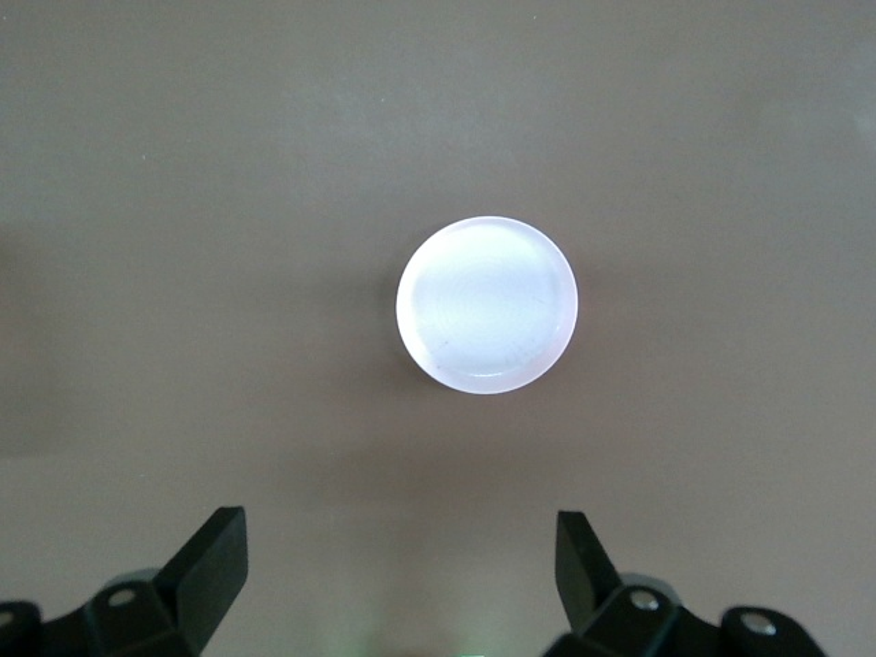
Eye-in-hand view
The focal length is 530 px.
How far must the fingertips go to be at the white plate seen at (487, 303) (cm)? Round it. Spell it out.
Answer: Forty-one centimetres
